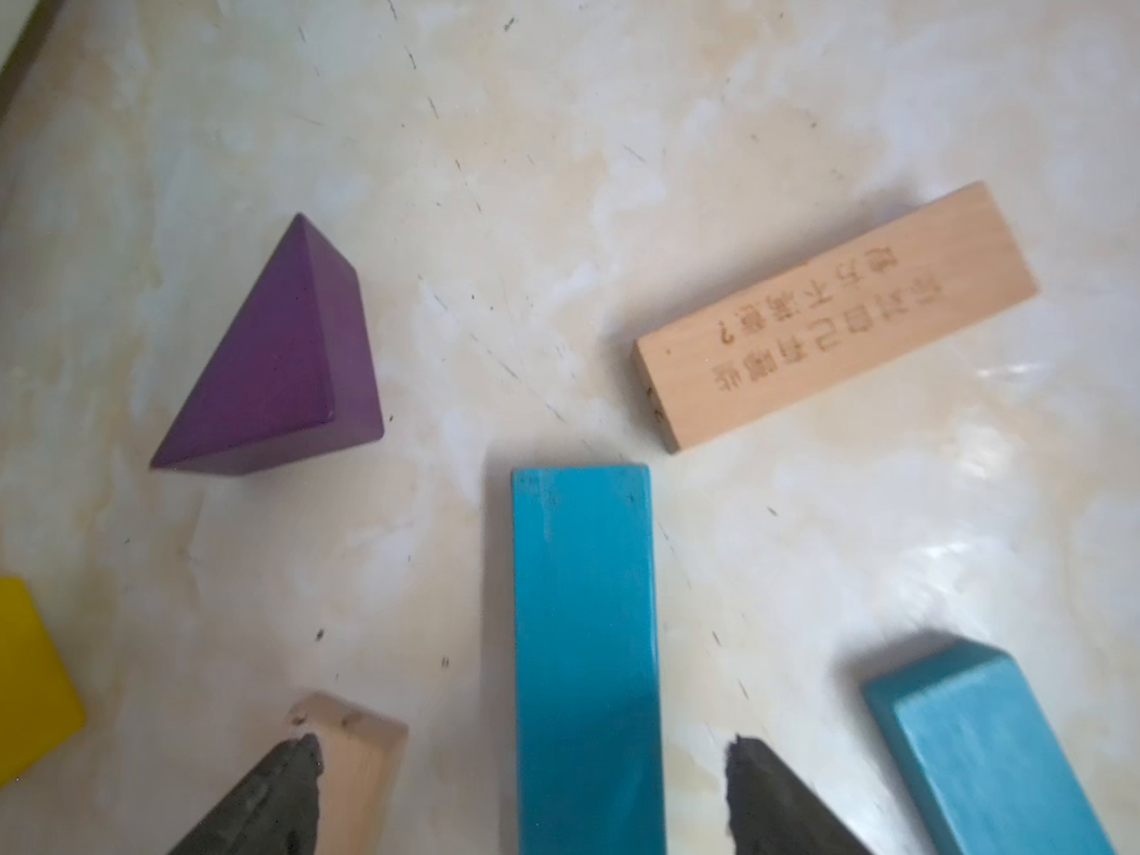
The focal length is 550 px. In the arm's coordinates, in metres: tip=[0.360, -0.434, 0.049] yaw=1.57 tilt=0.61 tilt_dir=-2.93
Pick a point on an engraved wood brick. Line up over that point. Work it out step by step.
Engraved wood brick: at (835, 317)
Where the gripper would land: (518, 748)
Offset right in the image ≈ 0.063 m
Offset up in the image ≈ 0.079 m
Image right, in the arm's axes = (cos(yaw), sin(yaw)) = (cos(1.57), sin(1.57)) = (0.001, 1.000)
Image up, in the arm's axes = (-sin(yaw), cos(yaw)) = (-1.000, 0.001)
Move = offset right × image right + offset up × image up = 0.063 × (0.001, 1.000) + 0.079 × (-1.000, 0.001) = (-0.079, 0.063) m
Goal = tip + move = (0.360, -0.434) + (-0.079, 0.063) = (0.281, -0.371) m
Length of the move = √((-0.079)² + 0.063²) = 0.101 m
Already lined up (within 0.02 m)? 0.101 ≥ 0.02, so no
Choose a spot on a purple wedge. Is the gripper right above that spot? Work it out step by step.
Purple wedge: at (278, 365)
Where the gripper would land: (518, 748)
Offset right in the image ≈ -0.044 m
Offset up in the image ≈ 0.069 m
Image right, in the arm's axes = (cos(yaw), sin(yaw)) = (cos(1.57), sin(1.57)) = (0.001, 1.000)
Image up, in the arm's axes = (-sin(yaw), cos(yaw)) = (-1.000, 0.001)
Move = offset right × image right + offset up × image up = -0.044 × (0.001, 1.000) + 0.069 × (-1.000, 0.001) = (-0.069, -0.044) m
Goal = tip + move = (0.360, -0.434) + (-0.069, -0.044) = (0.291, -0.478) m
Length of the move = √((-0.069)² + (-0.044)²) = 0.082 m
Lined up (within 0.02 m)? 0.082 ≥ 0.02, so no
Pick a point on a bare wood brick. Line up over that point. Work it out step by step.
Bare wood brick: at (359, 825)
Where the gripper would land: (518, 748)
Offset right in the image ≈ -0.033 m
Offset up in the image ≈ -0.016 m
Image right, in the arm's axes = (cos(yaw), sin(yaw)) = (cos(1.57), sin(1.57)) = (0.001, 1.000)
Image up, in the arm's axes = (-sin(yaw), cos(yaw)) = (-1.000, 0.001)
Move = offset right × image right + offset up × image up = -0.033 × (0.001, 1.000) + (-0.016) × (-1.000, 0.001) = (0.016, -0.033) m
Goal = tip + move = (0.360, -0.434) + (0.016, -0.033) = (0.376, -0.467) m
Length of the move = √(0.016² + (-0.033)²) = 0.037 m
Already lined up (within 0.02 m)? 0.037 ≥ 0.02, so no
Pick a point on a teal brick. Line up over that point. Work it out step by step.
Teal brick: at (586, 709)
Where the gripper would land: (518, 748)
Offset right in the image ≈ 0.013 m
Offset up in the image ≈ 0.007 m
Image right, in the arm's axes = (cos(yaw), sin(yaw)) = (cos(1.57), sin(1.57)) = (0.001, 1.000)
Image up, in the arm's axes = (-sin(yaw), cos(yaw)) = (-1.000, 0.001)
Move = offset right × image right + offset up × image up = 0.013 × (0.001, 1.000) + 0.007 × (-1.000, 0.001) = (-0.007, 0.013) m
Goal = tip + move = (0.360, -0.434) + (-0.007, 0.013) = (0.353, -0.421) m
Length of the move = √((-0.007)² + 0.013²) = 0.015 m
Already lined up (within 0.02 m)? 0.015 < 0.02, so yes
